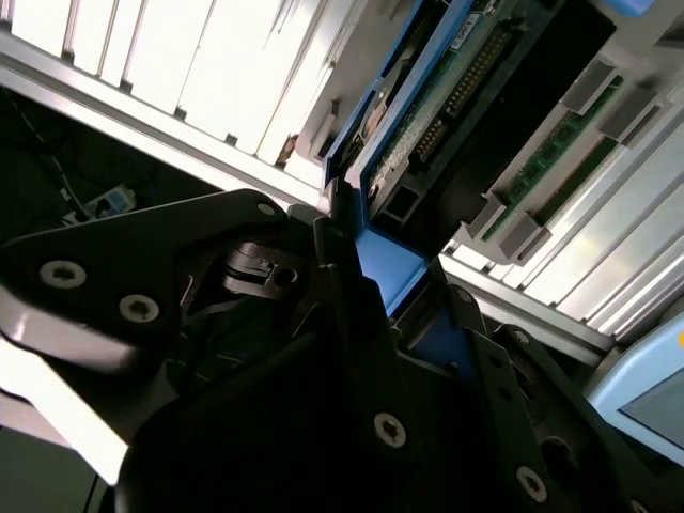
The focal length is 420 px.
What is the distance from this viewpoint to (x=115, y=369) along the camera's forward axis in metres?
0.064

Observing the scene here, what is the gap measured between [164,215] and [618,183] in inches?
13.98

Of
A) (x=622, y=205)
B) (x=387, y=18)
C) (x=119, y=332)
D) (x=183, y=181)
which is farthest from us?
(x=183, y=181)

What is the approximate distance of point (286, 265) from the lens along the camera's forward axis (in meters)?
0.109

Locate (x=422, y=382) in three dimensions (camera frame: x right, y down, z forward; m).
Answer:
(0.017, 0.026, 0.087)

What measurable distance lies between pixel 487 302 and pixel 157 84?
1.069ft

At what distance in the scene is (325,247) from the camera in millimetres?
107

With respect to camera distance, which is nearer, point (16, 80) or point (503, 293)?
point (16, 80)

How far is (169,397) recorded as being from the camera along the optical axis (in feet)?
0.220

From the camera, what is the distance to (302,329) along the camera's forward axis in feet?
0.318

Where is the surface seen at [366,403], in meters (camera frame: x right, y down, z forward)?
(0.004, 0.023, 0.067)

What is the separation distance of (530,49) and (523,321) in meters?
0.346

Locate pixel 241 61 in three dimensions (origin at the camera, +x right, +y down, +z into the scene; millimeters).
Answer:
(-68, -132, 287)

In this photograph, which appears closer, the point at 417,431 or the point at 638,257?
the point at 417,431

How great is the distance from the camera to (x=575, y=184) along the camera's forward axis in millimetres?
314

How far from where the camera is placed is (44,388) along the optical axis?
0.212ft

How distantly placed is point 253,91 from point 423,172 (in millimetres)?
219

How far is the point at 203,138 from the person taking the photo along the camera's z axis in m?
0.314

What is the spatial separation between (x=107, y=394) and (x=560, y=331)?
0.433m

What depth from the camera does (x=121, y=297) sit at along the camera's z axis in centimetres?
6.7

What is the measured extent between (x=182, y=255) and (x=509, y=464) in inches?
2.73

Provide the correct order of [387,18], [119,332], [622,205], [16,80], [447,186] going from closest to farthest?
[119,332]
[447,186]
[387,18]
[16,80]
[622,205]

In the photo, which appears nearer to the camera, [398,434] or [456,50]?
[398,434]
